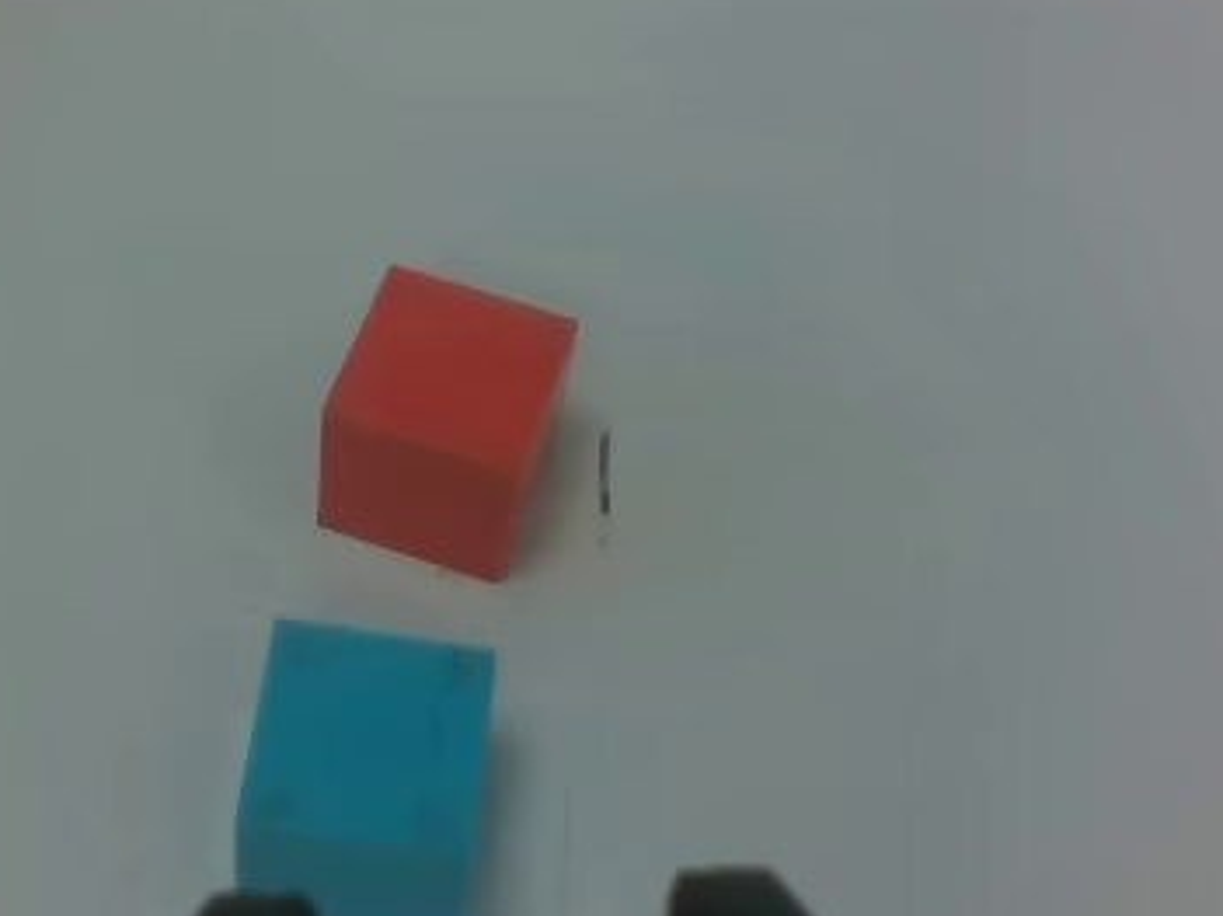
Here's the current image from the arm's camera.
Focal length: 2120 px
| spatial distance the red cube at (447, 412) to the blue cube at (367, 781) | 78 millimetres |
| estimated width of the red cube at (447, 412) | 42 millimetres |
